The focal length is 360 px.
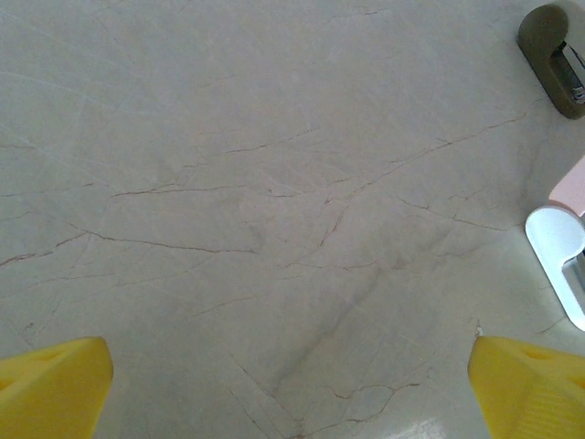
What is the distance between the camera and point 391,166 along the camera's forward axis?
0.166 m

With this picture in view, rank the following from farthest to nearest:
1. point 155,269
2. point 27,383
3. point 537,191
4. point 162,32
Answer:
point 537,191 → point 162,32 → point 155,269 → point 27,383

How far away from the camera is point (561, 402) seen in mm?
64

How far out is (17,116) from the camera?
0.128m

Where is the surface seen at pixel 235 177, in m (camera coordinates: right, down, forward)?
(-0.021, -0.017, 0.144)

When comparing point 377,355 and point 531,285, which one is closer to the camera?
point 377,355

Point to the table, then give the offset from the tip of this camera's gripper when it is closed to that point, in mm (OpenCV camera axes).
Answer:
[274, 183], offset (-6, -51, 55)

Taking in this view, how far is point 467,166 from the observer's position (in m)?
0.179

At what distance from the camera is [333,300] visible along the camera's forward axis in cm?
14.2

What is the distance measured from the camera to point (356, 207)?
15.5cm

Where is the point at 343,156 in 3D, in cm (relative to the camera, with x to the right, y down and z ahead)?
(2.5, -2.8, 16.0)

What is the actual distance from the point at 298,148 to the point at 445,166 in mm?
76

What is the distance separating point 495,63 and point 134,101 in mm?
197

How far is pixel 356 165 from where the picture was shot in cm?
16.1

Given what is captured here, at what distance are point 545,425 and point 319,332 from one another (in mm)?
79

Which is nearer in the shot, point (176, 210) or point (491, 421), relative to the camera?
point (491, 421)

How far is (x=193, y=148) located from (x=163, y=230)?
1.37 inches

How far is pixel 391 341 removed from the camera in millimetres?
144
